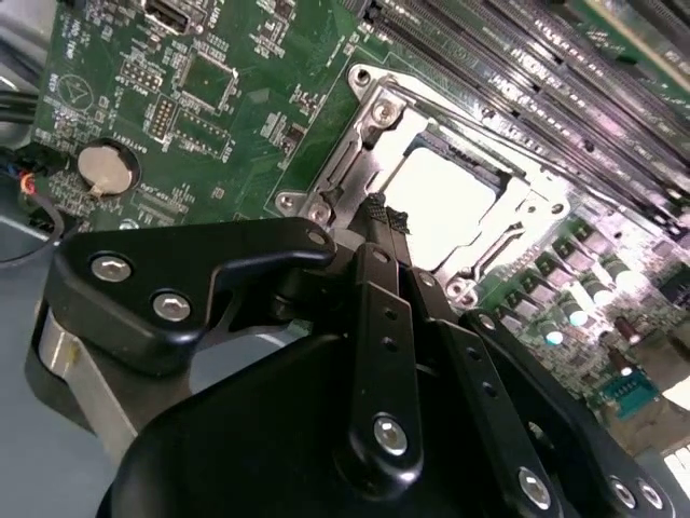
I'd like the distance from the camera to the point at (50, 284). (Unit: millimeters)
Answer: 70 mm
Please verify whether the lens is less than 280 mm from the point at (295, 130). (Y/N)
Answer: Y
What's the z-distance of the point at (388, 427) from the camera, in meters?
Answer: 0.06 m
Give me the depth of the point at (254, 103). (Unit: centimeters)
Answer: 15 cm
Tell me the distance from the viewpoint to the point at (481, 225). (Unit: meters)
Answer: 0.17 m
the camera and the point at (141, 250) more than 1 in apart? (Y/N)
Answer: Y
